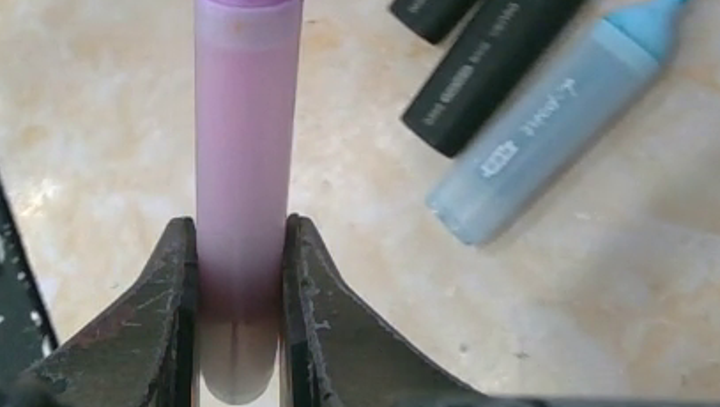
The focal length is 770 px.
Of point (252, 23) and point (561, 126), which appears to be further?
point (561, 126)

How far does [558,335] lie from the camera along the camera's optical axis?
24.1cm

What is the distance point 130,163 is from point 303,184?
0.308 feet

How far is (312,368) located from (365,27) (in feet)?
0.739

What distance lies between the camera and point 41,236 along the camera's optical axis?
35.5 cm

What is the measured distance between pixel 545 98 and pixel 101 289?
20.6 cm

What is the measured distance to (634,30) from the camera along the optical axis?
0.230 m

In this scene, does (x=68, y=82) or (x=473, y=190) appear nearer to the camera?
(x=473, y=190)

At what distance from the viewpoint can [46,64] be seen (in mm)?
376

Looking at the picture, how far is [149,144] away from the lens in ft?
1.089

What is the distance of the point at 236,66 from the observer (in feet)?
0.312

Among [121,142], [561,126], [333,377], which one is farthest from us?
[121,142]

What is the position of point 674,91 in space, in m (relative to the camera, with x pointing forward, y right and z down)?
(0.236, 0.092, -0.034)

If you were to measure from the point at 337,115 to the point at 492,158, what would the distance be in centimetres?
7.0

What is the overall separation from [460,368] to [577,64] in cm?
10.1

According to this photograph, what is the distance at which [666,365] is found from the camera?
227 mm

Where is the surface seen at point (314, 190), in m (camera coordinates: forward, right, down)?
(0.288, -0.018, -0.005)

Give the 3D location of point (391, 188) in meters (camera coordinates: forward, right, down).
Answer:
(0.273, 0.010, -0.006)

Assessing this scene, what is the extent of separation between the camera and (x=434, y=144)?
0.256 m

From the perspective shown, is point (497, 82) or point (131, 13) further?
point (131, 13)

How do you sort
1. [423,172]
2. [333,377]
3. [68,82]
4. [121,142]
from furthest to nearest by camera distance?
[68,82]
[121,142]
[423,172]
[333,377]

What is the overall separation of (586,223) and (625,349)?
1.46 inches

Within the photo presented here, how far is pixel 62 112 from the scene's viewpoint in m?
0.363
